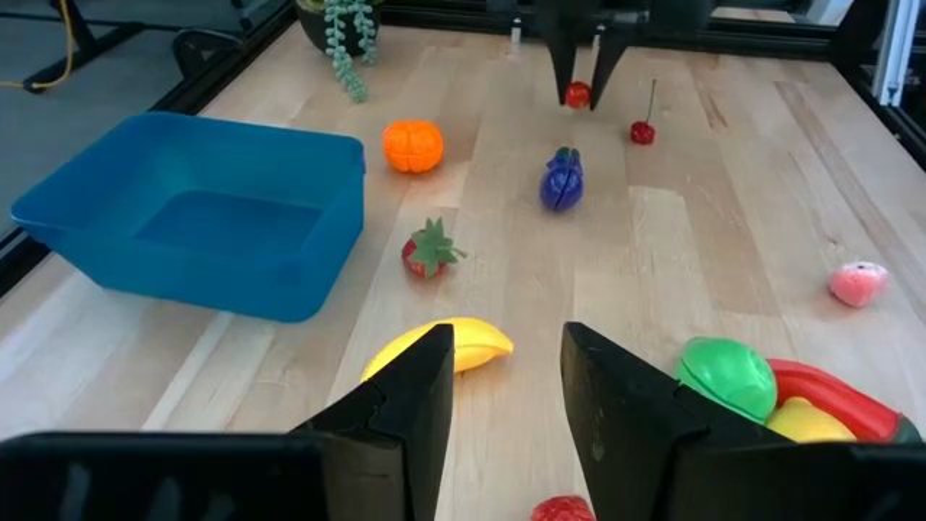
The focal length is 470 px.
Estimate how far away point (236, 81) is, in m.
0.52
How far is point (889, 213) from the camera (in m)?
0.39
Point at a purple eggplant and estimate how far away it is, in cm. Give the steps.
Position in the image: (562, 180)
Edges: (541, 179), (582, 179)
Size in pixels = 582 - 541 = 41 px
True size ≈ 3.1 cm
Depth = focal length · true size / size in pixels = 470 · 3.1 / 41 = 35.5 cm
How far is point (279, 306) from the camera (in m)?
0.29
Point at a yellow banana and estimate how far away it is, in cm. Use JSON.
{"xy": [475, 340], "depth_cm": 26.1}
